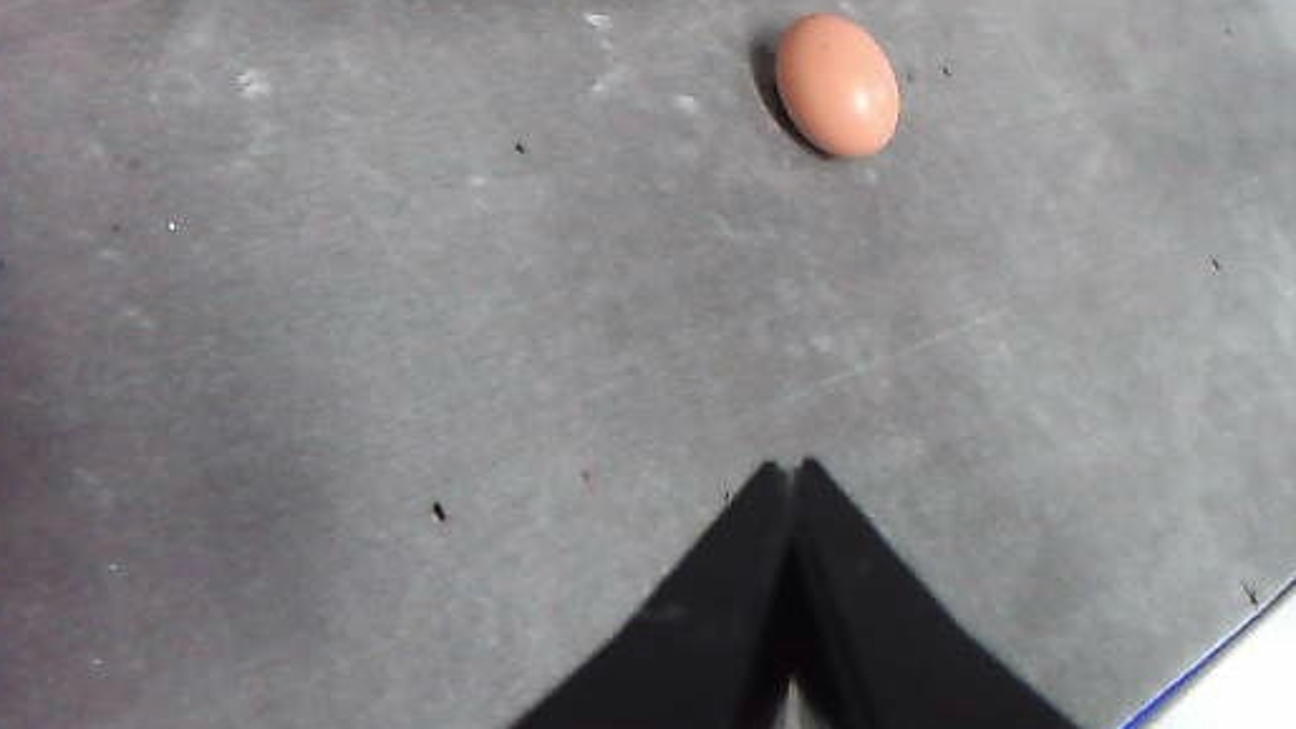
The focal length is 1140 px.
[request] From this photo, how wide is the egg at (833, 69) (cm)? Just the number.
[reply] 4.4
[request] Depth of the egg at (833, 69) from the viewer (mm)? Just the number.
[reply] 431
